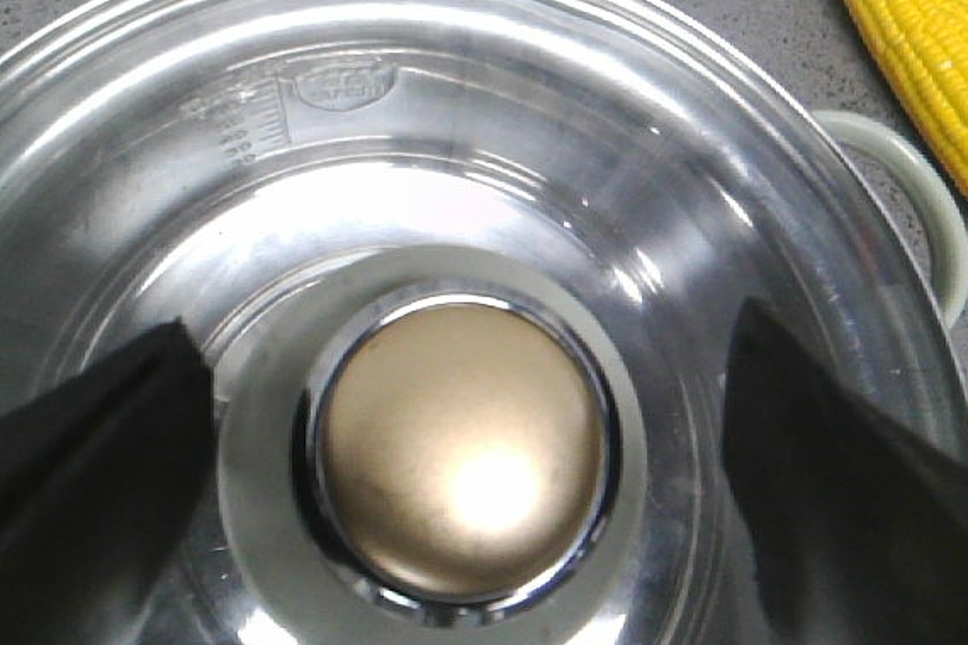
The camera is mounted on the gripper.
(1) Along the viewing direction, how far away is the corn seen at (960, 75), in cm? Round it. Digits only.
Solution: 35
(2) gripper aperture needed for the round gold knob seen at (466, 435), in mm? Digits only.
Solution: 38
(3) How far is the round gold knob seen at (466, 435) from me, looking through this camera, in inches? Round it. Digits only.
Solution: 4
